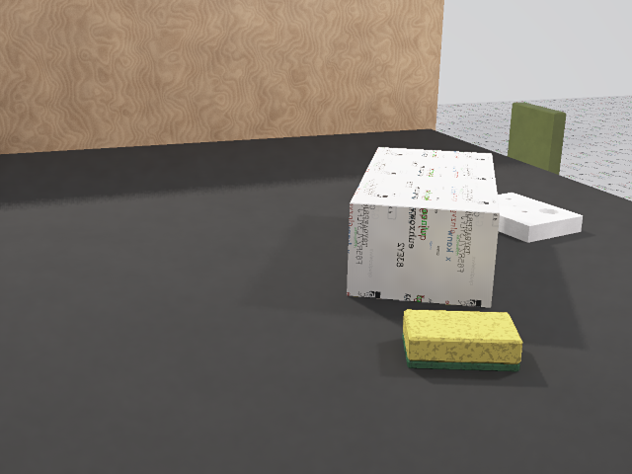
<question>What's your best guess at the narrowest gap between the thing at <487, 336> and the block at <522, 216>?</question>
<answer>27.4 cm</answer>
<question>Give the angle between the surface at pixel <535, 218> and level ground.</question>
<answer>1 deg</answer>
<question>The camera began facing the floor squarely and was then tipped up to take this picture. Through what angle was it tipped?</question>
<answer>72 deg</answer>
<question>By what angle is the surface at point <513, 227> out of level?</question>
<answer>90 deg</answer>
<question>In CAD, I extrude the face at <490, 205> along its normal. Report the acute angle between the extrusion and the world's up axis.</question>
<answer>0 deg</answer>
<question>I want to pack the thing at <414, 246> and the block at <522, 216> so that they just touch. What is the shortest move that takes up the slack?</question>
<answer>0.6 cm</answer>
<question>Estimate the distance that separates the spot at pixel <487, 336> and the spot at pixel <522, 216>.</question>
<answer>36.1 cm</answer>
